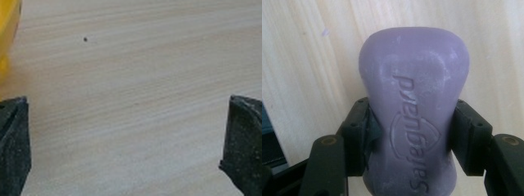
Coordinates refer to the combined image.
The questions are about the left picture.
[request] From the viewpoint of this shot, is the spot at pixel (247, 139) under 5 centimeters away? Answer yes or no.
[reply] no
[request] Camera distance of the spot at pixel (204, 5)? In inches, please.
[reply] Estimated at 9.7 inches.
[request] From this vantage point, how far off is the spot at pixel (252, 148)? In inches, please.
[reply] Somewhere near 3.5 inches.
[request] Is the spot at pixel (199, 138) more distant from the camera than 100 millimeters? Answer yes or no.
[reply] yes
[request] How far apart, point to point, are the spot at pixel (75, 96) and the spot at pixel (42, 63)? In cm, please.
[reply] It comes to 2.9 centimeters.
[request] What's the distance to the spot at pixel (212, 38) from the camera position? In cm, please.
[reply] Somewhere near 22.4 centimeters.
